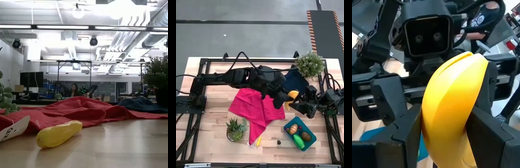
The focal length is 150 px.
* **the banana at (452, 102) depth from viewpoint:** 0.08 metres
* **estimated depth of pixel (510, 132):** 0.07 metres
* **greater camera distance (pixel (433, 130), pixel (378, 93)):** Pixel (378, 93)
* **measured depth of pixel (383, 51):** 0.45 metres
* **camera depth of pixel (481, 148):** 0.08 metres
